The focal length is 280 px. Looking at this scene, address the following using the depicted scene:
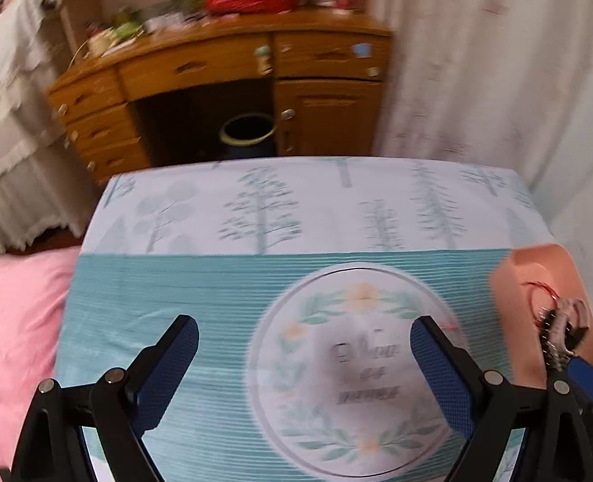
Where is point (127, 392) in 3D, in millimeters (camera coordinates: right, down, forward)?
(-51, 45, 62)

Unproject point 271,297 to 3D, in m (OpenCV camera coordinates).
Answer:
(-0.023, 0.052, 0.248)

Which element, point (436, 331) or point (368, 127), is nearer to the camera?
point (436, 331)

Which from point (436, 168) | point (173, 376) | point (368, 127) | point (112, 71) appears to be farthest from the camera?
point (368, 127)

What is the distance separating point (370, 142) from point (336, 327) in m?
0.86

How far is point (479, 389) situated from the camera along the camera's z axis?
0.06m

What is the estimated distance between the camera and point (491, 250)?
271 millimetres

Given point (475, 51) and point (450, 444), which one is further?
point (475, 51)

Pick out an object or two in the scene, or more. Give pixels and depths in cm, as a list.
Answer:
- teal-striped tablecloth [178,293]: 24.9 cm
- tray [513,293]: 20.5 cm
- wooden desk [231,60]: 65.5 cm

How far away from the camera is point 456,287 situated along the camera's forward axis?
0.25 m

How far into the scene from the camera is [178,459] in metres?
0.16

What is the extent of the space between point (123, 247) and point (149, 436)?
8.20 inches

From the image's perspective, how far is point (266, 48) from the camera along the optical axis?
0.64 meters

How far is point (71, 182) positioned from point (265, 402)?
1234 mm

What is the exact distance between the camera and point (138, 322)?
231mm

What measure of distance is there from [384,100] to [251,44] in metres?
0.45

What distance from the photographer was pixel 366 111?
0.83m

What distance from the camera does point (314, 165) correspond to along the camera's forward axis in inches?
13.45
